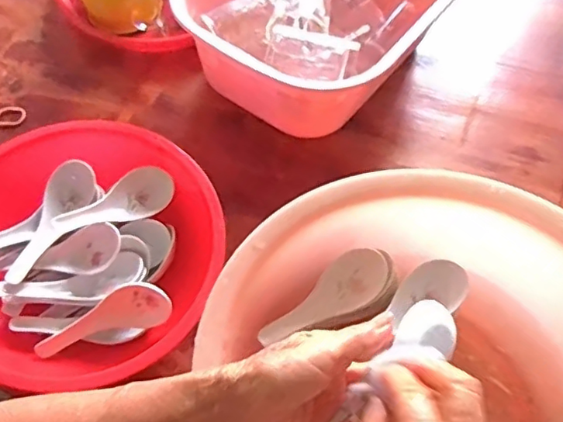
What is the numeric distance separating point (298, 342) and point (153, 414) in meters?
0.10

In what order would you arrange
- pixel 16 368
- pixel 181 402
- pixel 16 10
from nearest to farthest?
pixel 181 402
pixel 16 368
pixel 16 10

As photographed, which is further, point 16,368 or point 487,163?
point 487,163

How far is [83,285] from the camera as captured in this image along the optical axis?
1.591 ft

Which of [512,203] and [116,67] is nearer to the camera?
[512,203]

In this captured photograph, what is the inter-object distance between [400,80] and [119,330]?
0.42m

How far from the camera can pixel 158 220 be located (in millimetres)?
519

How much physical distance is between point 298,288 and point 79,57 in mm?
408

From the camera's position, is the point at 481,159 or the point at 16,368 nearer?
the point at 16,368

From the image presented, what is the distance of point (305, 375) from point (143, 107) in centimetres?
40.8

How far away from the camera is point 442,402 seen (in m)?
0.32

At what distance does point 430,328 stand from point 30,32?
0.60m

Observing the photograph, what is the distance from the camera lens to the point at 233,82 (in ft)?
1.89

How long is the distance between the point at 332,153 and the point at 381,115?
79mm

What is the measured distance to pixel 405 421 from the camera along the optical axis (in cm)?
30.3

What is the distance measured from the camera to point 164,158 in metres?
0.52

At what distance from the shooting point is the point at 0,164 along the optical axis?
49.5 centimetres

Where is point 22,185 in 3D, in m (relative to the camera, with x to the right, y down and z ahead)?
(-0.244, -0.024, 0.504)

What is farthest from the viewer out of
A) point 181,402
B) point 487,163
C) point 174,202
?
point 487,163

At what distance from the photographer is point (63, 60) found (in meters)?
0.68

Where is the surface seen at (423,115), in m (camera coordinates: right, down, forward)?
(0.148, -0.100, 0.649)

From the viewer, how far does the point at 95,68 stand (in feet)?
2.18

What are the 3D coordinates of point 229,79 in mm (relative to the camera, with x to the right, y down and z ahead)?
(-54, -131, 576)
